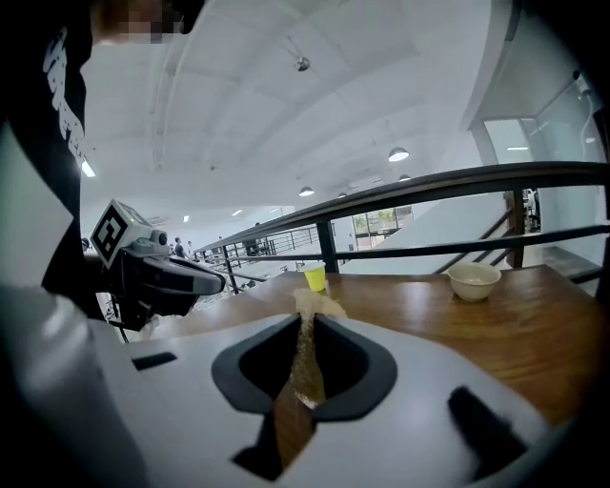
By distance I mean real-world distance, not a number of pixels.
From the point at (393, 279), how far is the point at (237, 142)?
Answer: About 4.46 m
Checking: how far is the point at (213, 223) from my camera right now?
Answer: About 4.63 m
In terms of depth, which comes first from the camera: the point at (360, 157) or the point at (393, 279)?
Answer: The point at (393, 279)
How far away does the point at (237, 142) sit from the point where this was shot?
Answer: About 3.11 m
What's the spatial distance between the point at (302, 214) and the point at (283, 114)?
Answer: About 3.45 m
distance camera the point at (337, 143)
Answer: About 3.81 m
